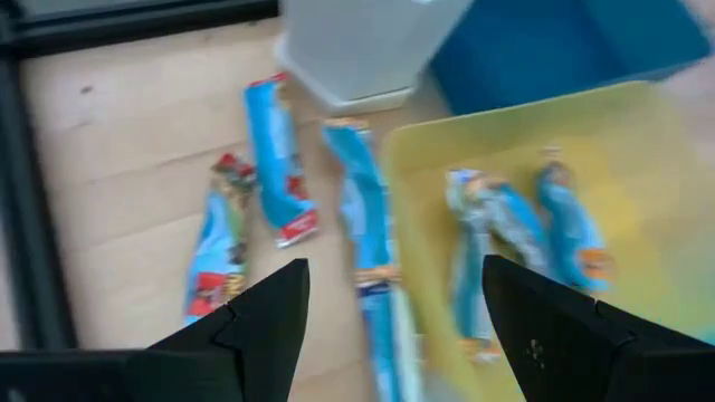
How far forward along the gripper's pointing direction does the yellow tray at pixel (644, 180) sit relative to the gripper's fingertips? Use cm. Digits only.
=> 21.8
Camera view: the yellow tray at pixel (644, 180) left or right of the gripper?
=> right
